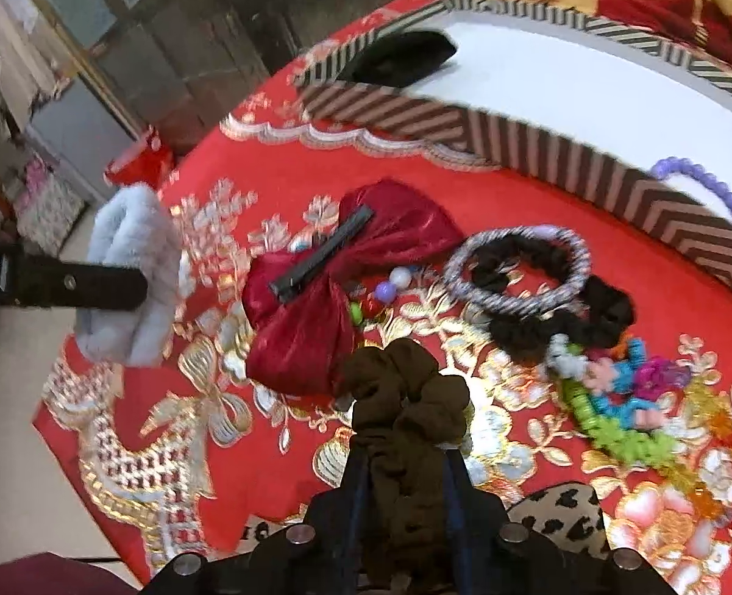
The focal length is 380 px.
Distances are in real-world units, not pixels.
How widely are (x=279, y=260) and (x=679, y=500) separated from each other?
0.651ft

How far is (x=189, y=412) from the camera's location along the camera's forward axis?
17.4cm

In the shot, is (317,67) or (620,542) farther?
(317,67)

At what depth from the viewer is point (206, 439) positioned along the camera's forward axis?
0.163 meters

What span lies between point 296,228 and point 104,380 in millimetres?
168

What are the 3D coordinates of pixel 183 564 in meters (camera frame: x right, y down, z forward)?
(-0.042, 0.055, 0.059)

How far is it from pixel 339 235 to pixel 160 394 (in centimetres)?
13.5

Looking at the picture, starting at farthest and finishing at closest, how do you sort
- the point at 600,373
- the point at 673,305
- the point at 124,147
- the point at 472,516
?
the point at 124,147
the point at 673,305
the point at 600,373
the point at 472,516

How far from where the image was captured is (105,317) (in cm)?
13.6

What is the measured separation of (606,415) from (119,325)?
19.7 cm

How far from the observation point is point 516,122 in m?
0.157

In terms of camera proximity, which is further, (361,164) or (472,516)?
(361,164)

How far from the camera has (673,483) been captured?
93mm

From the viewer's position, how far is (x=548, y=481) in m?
0.112

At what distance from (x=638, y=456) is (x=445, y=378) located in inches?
2.93

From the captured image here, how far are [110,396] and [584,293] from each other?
27.4 cm

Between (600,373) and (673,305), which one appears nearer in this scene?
(600,373)

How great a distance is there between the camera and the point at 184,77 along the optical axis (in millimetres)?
1343

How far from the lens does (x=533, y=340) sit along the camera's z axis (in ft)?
0.418

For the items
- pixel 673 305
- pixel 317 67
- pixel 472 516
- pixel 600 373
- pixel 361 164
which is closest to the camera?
pixel 472 516

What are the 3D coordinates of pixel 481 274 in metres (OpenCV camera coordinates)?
(0.048, -0.011, 0.154)

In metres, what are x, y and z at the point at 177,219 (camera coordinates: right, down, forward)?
(-0.147, -0.066, 0.265)

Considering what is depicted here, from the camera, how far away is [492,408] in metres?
0.132
